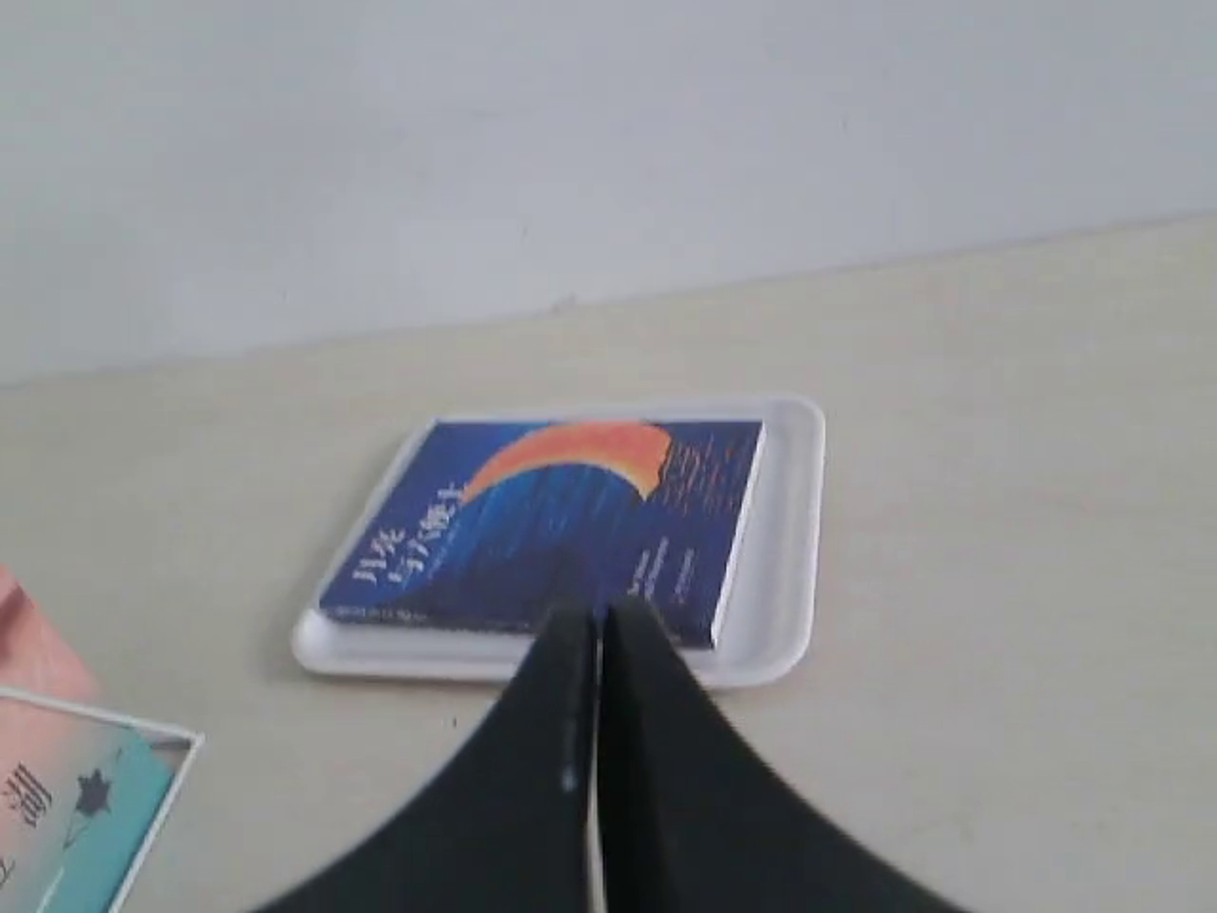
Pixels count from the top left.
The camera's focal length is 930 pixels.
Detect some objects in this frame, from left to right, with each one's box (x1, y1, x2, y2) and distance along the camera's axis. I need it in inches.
1. white tray: [293, 396, 825, 690], 16.5 in
2. dark blue book: [319, 420, 763, 649], 19.6 in

